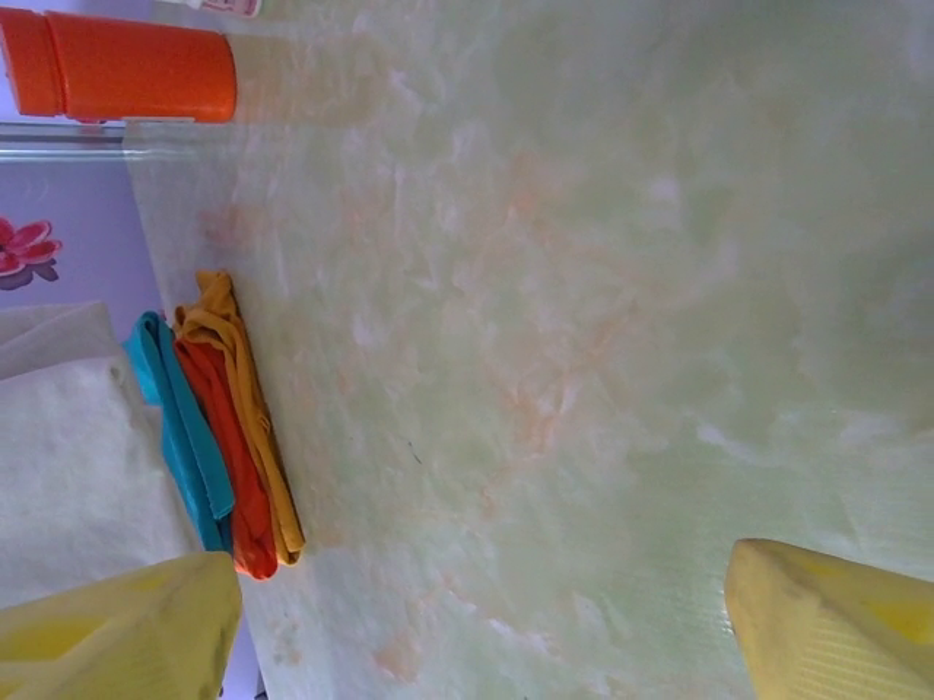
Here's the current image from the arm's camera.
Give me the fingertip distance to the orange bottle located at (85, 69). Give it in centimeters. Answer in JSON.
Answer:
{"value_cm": 33.9}
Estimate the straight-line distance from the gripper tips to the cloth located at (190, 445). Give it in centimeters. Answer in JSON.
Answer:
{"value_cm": 37.2}
